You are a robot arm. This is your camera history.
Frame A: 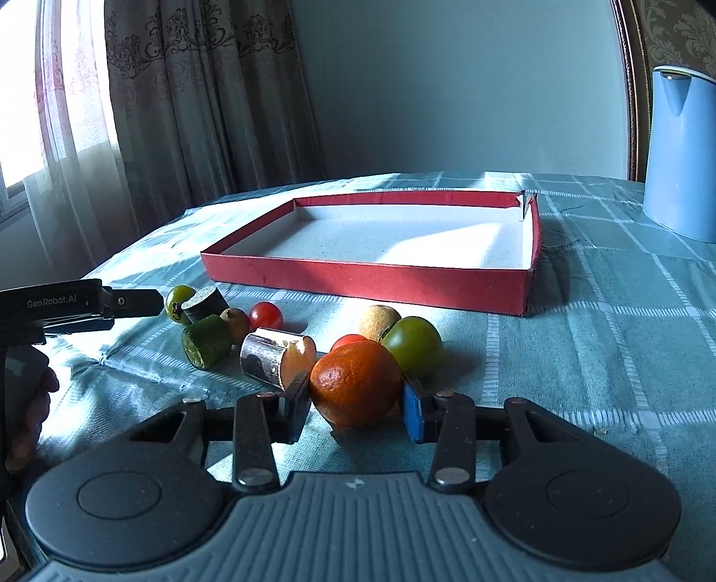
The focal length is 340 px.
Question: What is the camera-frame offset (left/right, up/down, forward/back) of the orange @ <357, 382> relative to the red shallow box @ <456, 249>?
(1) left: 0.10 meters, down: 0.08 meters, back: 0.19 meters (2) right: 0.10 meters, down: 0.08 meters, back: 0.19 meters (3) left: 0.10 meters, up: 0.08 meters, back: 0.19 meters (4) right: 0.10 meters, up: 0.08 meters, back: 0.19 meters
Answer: (1)

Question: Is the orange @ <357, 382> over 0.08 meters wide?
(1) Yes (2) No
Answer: (2)

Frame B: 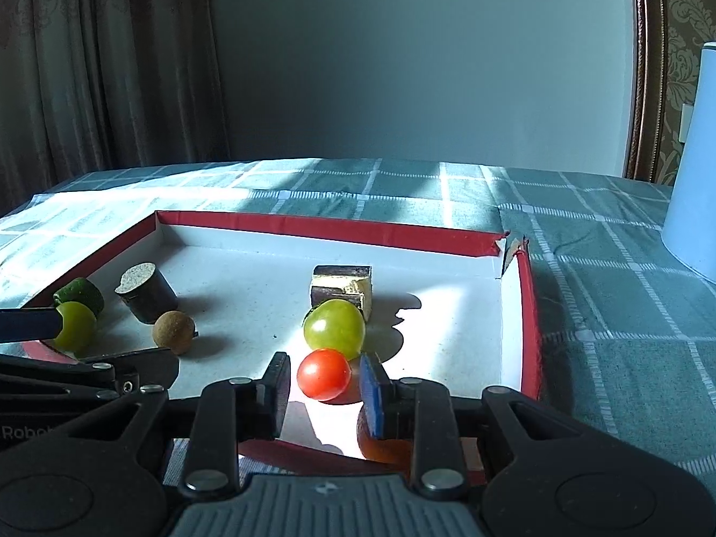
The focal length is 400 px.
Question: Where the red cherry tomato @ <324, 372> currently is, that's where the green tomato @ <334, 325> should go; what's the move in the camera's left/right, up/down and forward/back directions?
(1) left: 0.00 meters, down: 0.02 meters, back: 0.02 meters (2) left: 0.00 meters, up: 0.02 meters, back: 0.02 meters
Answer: (1)

